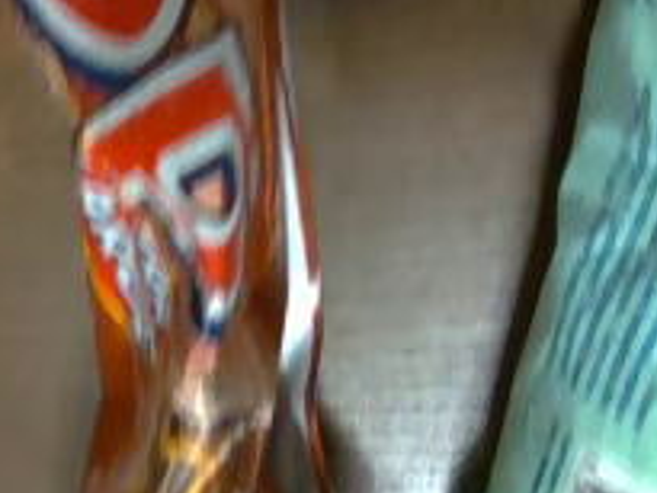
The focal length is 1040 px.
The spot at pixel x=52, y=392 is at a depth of 6.4 in.
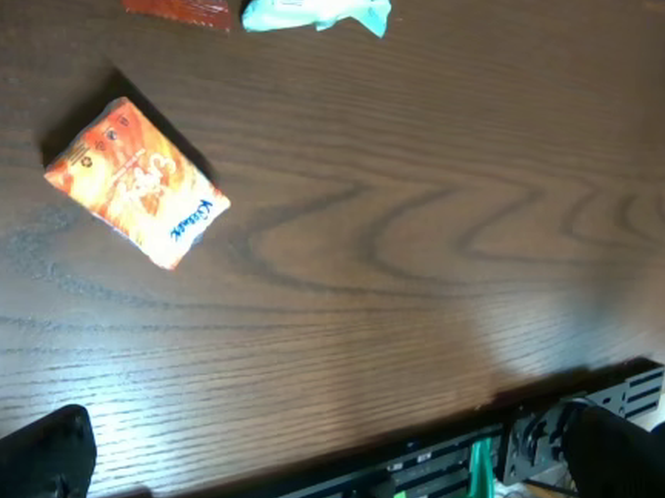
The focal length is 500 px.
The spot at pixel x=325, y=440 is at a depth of 14.5 in.
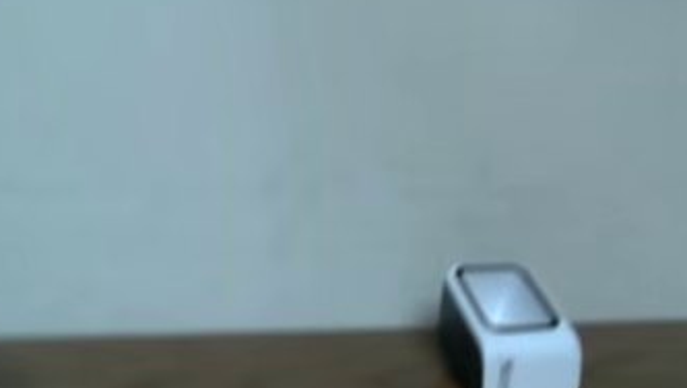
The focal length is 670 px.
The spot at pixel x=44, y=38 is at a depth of 21.3 in.
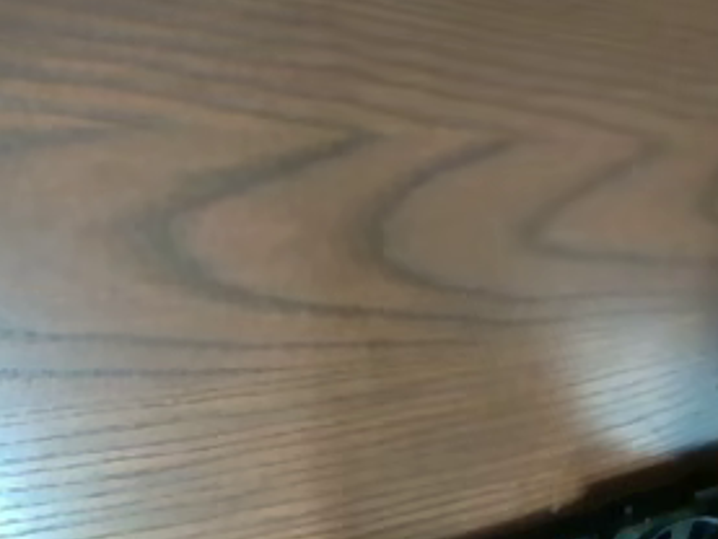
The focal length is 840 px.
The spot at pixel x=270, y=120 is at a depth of 12.6 in.
